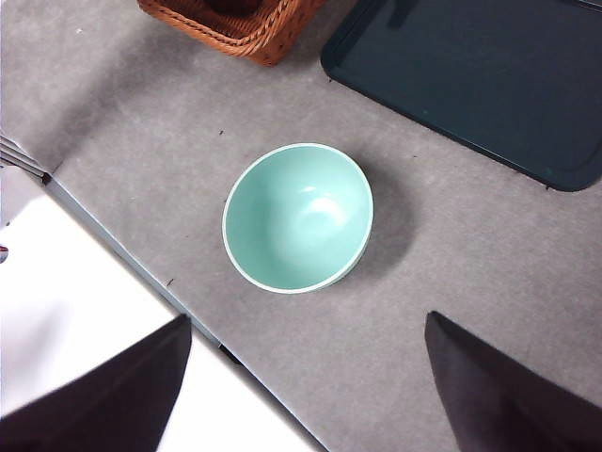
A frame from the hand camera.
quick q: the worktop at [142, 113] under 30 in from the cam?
yes
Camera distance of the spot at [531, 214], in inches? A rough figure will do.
Estimated at 13 in.
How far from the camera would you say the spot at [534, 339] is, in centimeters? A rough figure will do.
29 cm.
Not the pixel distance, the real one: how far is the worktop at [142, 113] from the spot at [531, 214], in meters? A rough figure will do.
Looks like 0.41 m.
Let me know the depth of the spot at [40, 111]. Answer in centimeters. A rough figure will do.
Roughly 54 cm from the viewpoint.
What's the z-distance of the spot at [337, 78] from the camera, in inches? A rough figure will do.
16 in or so.
